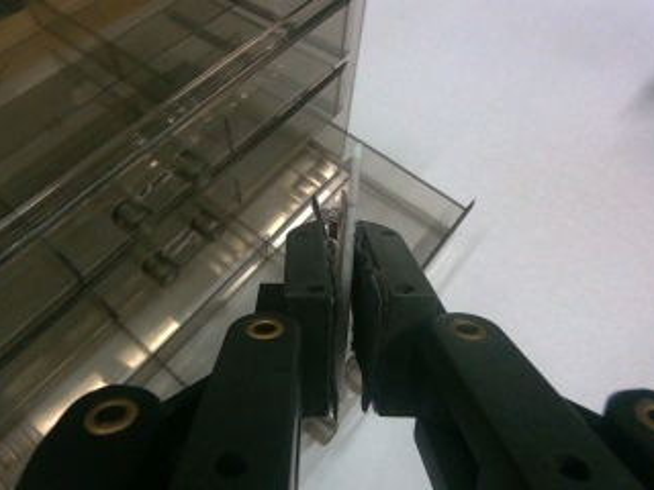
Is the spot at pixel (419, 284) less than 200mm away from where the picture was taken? yes
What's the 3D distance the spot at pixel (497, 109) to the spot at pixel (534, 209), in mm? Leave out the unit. 80
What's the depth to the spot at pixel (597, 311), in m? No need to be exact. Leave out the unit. 0.23
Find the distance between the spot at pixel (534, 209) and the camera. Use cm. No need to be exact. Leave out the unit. 26
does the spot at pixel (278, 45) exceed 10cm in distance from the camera yes
